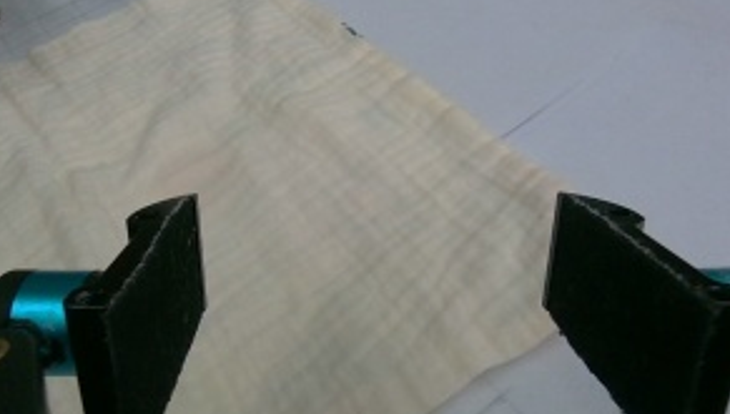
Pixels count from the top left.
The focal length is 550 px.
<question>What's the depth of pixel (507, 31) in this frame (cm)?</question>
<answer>about 27.3 centimetres</answer>
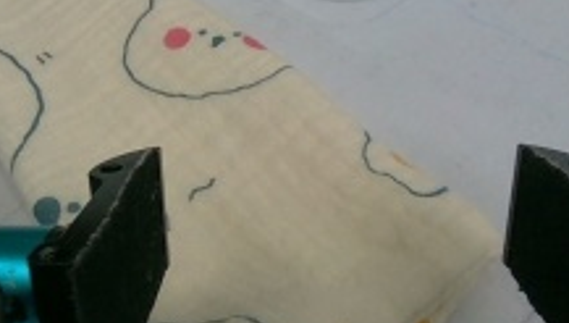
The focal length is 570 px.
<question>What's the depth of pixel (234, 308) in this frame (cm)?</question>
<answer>about 10.8 centimetres</answer>
